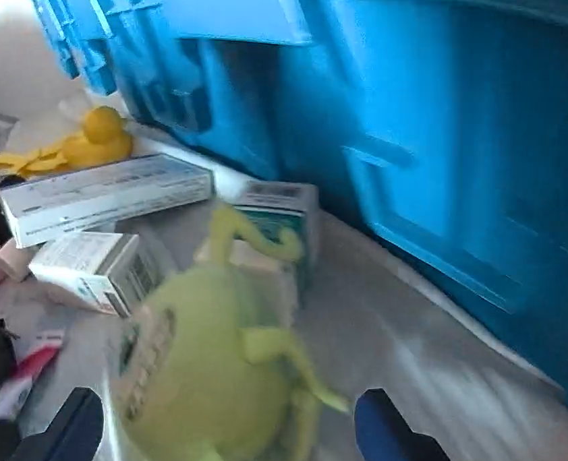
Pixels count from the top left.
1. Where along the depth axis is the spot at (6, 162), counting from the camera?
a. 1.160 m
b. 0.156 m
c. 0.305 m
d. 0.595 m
c
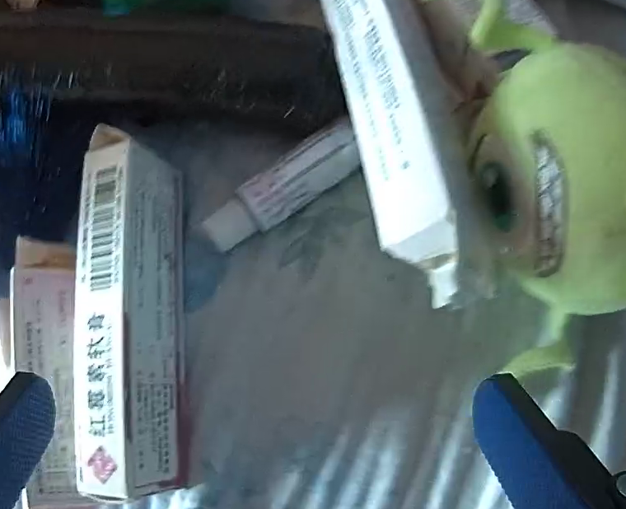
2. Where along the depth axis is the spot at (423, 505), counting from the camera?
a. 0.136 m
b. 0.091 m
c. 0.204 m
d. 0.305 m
a
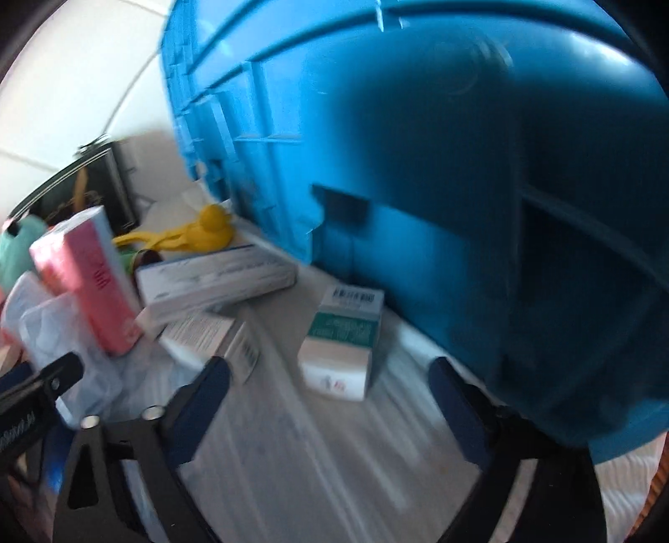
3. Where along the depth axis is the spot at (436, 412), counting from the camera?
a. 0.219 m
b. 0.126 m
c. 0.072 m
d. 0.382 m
b
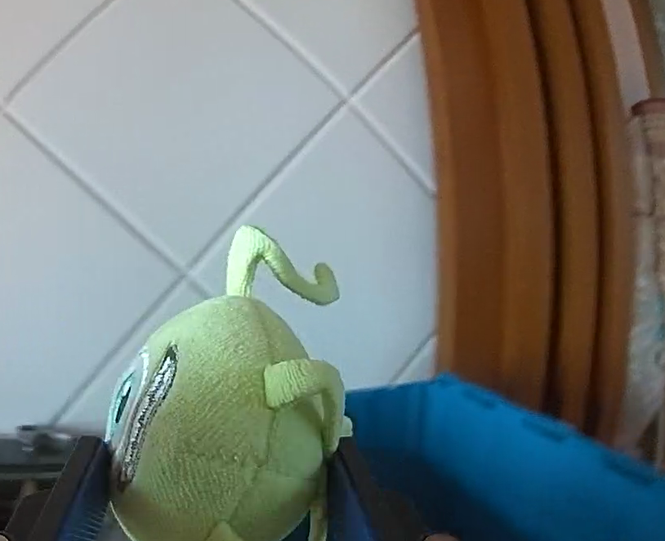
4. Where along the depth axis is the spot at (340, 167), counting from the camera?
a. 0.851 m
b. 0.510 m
a
